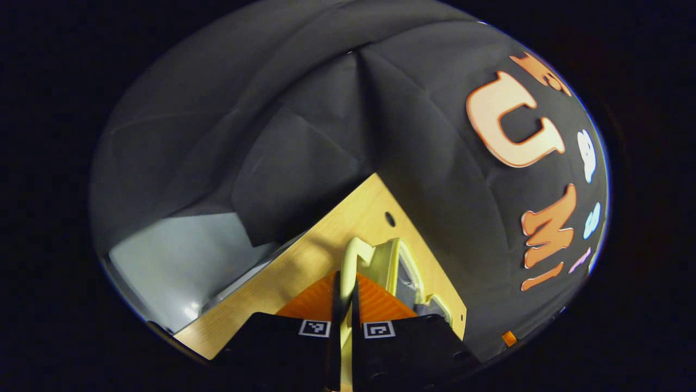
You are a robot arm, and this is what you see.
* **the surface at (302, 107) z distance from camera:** 20.9in
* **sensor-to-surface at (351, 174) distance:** 27.9in
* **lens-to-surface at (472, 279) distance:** 24.5in
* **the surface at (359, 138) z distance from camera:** 23.9in
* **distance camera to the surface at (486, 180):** 17.6in
